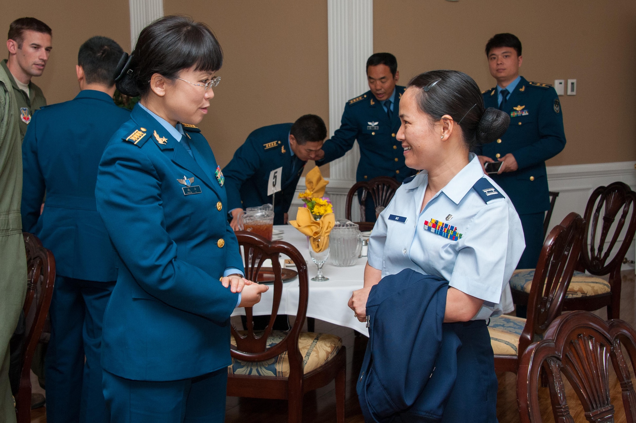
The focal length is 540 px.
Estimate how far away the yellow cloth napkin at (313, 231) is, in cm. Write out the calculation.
Opposite edges: (289, 222), (334, 222)
Real size ≈ 17.4 cm
Size in the image = 334 − 289 = 45 px
Depth = focal length × real size ÷ size in the image = 540 × 17.4 ÷ 45 = 208.8 cm
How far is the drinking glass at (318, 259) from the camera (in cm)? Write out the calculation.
Opposite edges: (309, 238), (328, 280)
Real size ≈ 17.4 cm
Size in the image = √((328 − 309)² + (280 − 238)²) = 46 px
Depth = focal length × real size ÷ size in the image = 540 × 17.4 ÷ 46 = 204.3 cm
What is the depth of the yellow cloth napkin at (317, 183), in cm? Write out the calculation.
Opposite edges: (307, 173), (323, 195)
Real size ≈ 12.4 cm
Size in the image = √((323 − 307)² + (195 − 173)²) = 27 px
Depth = focal length × real size ÷ size in the image = 540 × 12.4 ÷ 27 = 248.0 cm
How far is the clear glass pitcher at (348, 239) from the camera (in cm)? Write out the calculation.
Opposite edges: (346, 219), (346, 266)
Real size ≈ 19.0 cm
Size in the image = 266 − 219 = 47 px
Depth = focal length × real size ÷ size in the image = 540 × 19.0 ÷ 47 = 218.3 cm
